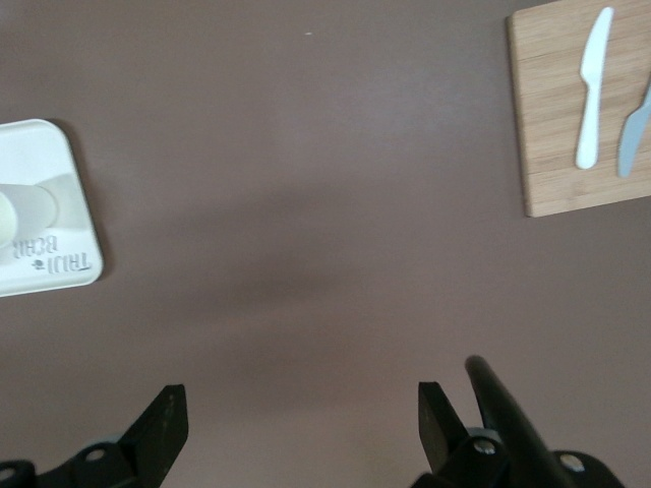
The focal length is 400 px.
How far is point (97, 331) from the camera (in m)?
0.56
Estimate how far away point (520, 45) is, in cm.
44.1
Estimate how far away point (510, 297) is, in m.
0.53
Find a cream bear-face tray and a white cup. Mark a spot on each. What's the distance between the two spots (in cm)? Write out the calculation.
Cream bear-face tray: at (62, 256), depth ≈ 53.6 cm
White cup: at (27, 207), depth ≈ 52.1 cm
Gap in the image plane ≈ 7.5 cm
Depth gap = 53.6 - 52.1 = 1.5 cm
Total distance = sqrt(gap in the image plane^2 + depth gap^2) = sqrt(7.5^2 + 1.5^2) = 7.6 cm
